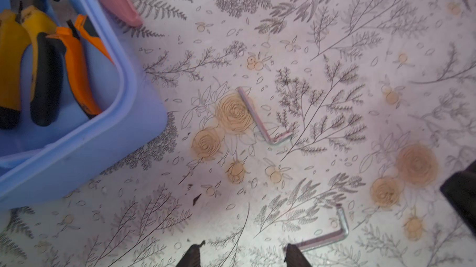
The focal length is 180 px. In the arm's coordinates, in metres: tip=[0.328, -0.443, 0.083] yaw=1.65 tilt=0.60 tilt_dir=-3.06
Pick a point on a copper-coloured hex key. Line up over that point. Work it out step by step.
Copper-coloured hex key: pixel (276, 140)
Going straight down, the gripper lands at: (242, 222)
Error right in the picture ~ 0.034 m
Error up in the picture ~ 0.073 m
Picture right, in the arm's axes = (cos(yaw), sin(yaw)) = (cos(1.65), sin(1.65)) = (-0.079, 0.997)
Picture up, in the arm's axes = (-sin(yaw), cos(yaw)) = (-0.997, -0.079)
Move = error right * picture right + error up * picture up = 0.034 * (-0.079, 0.997) + 0.073 * (-0.997, -0.079) = (-0.075, 0.028) m
New position = tip + move = (0.328, -0.443) + (-0.075, 0.028) = (0.253, -0.415) m
Length of the move = sqrt((-0.075)**2 + 0.028**2) = 0.080 m
Lined up to begin with (within 0.02 m)? 0.080 >= 0.02, so no
